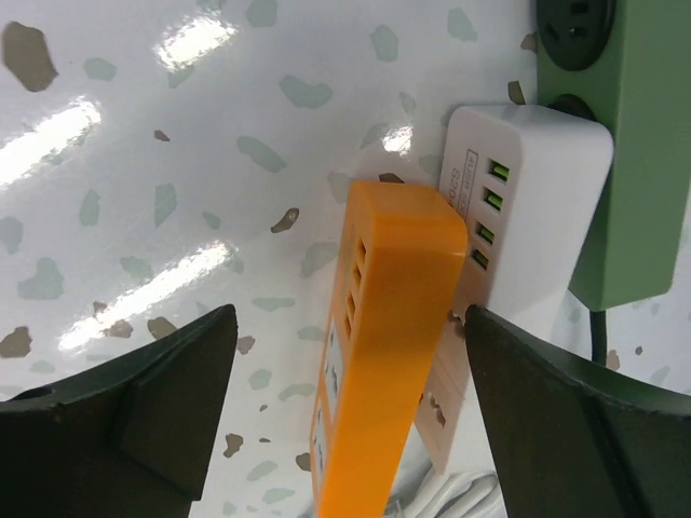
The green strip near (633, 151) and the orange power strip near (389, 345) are 0.100 meters apart.
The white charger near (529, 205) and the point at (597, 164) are 0.024 meters apart.
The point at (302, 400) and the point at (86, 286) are 0.115 meters apart.
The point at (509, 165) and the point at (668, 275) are 0.090 meters apart.
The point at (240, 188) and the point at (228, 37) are 0.051 meters apart.
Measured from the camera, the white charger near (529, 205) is 0.127 meters away.
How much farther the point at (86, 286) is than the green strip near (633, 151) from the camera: 0.036 meters.
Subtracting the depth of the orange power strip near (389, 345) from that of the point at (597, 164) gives -0.020 meters.
